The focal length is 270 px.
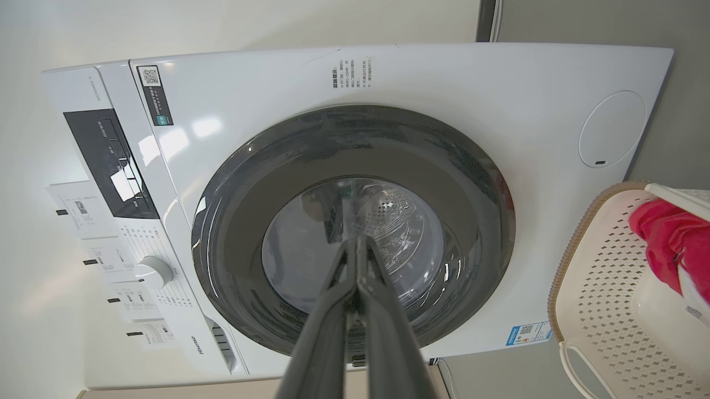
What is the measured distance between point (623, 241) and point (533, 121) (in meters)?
0.22

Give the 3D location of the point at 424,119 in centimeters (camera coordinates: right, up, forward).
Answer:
(7.5, 8.3, 28.8)

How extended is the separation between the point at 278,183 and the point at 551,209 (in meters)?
0.39

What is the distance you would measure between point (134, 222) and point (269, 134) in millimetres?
288

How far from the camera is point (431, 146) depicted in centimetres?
30.1

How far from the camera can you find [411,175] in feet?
1.04

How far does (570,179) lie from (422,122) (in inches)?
9.82

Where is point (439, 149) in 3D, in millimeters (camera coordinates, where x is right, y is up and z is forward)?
(94, 54, 303)

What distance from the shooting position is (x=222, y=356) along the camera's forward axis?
564mm

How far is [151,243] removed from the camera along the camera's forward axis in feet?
1.40

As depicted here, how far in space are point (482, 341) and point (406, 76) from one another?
54.7 centimetres

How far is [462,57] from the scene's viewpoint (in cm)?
29.7

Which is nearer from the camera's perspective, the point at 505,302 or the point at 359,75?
the point at 359,75

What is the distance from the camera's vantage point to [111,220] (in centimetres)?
42.2

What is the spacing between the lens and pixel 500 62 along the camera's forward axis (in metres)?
0.30

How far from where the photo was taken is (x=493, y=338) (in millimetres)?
557

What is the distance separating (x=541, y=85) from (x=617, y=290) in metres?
0.34

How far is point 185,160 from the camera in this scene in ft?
1.16

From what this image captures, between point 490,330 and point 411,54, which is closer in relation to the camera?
point 411,54

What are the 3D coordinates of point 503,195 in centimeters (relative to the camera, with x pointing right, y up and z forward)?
(18.9, 0.3, 34.2)

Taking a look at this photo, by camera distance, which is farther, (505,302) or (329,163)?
(505,302)
